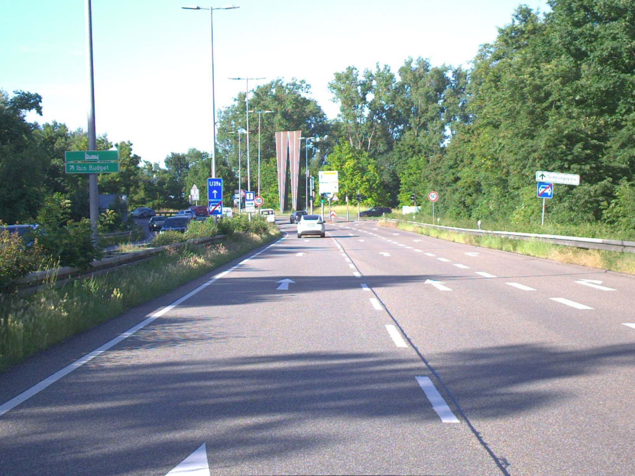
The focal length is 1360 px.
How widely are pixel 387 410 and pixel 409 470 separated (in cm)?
249

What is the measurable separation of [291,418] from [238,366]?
3.40 metres

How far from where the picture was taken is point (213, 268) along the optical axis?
115 ft

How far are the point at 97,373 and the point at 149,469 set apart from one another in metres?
5.00

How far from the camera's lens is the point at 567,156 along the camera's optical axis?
6491 cm

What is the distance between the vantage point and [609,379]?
1289 cm

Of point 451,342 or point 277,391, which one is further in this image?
point 451,342

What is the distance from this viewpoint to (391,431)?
963 centimetres

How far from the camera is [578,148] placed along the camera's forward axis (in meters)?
63.6

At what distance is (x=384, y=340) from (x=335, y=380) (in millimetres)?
4209

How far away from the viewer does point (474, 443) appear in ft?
30.0

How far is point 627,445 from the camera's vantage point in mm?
9059

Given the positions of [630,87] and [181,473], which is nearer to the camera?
[181,473]

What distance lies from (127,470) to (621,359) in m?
7.69

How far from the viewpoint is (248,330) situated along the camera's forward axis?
58.7ft

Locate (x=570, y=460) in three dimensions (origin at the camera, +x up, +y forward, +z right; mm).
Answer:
(-1389, 8523, 1587)

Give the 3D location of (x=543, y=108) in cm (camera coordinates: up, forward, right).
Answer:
(620, 6549, 1091)

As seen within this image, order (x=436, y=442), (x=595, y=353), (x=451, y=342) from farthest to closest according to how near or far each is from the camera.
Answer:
(x=451, y=342) > (x=595, y=353) > (x=436, y=442)

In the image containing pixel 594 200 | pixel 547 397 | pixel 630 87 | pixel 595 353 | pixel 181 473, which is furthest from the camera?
pixel 594 200

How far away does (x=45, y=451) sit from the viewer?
8.74 meters

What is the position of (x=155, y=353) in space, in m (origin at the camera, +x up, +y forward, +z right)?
(-1.25, 14.92, -1.78)

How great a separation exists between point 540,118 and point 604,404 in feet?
181
